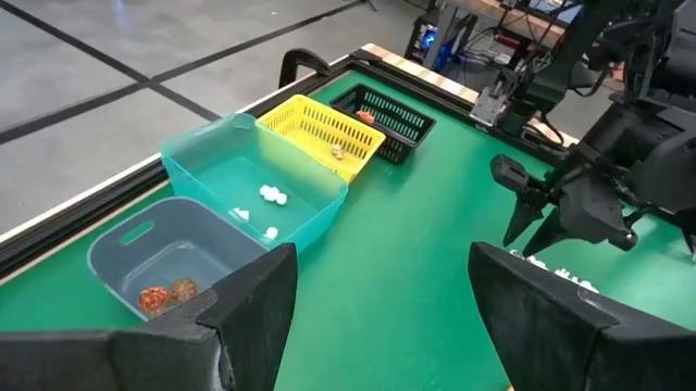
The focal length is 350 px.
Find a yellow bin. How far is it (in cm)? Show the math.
Pixel: (308, 123)
Edges: (284, 103), (368, 159)
Span in pixels = √((368 - 284)² + (159 - 103)²) = 101 px
Real span ≈ 15.4 cm
Distance = focal length · real span / span in pixels = 350 · 15.4 / 101 = 53.4 cm
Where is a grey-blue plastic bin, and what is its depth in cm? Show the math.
Pixel: (175, 243)
Edges: (148, 209), (189, 277)
Span in pixels = √((189 - 148)² + (277 - 209)²) = 79 px
Real span ≈ 7.8 cm
Distance = focal length · real span / span in pixels = 350 · 7.8 / 79 = 34.6 cm
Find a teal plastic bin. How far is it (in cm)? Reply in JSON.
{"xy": [228, 158], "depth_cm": 48.1}
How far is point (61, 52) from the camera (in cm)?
183.5
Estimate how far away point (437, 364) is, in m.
0.363
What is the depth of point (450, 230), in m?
0.513
